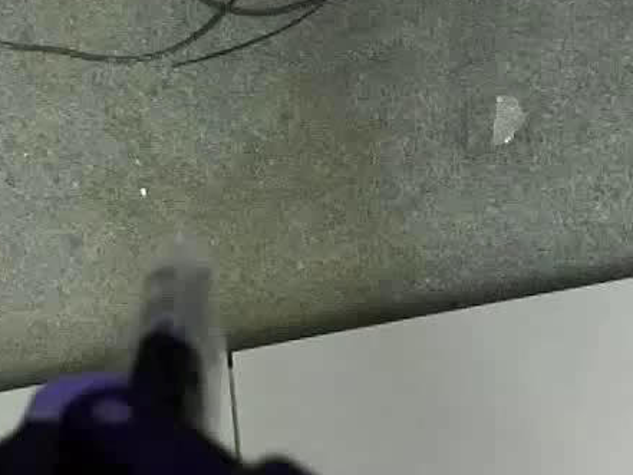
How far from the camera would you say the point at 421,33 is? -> 113.7 cm.
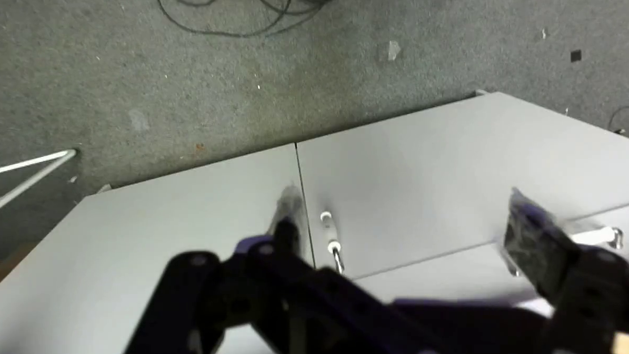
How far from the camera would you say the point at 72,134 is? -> 115.4 cm.
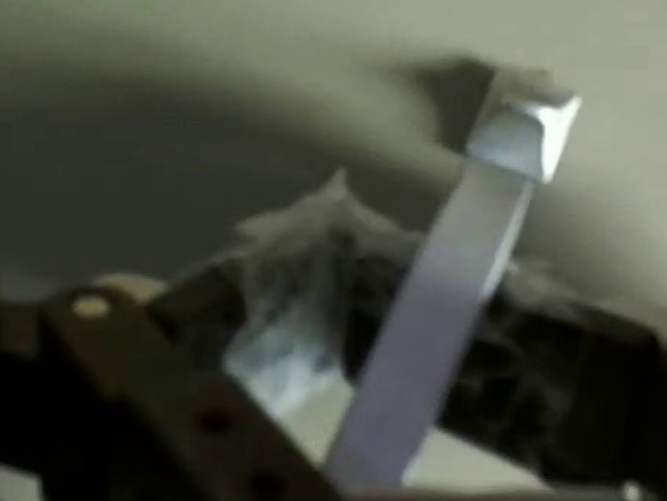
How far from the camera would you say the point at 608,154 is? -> 19.2 cm.
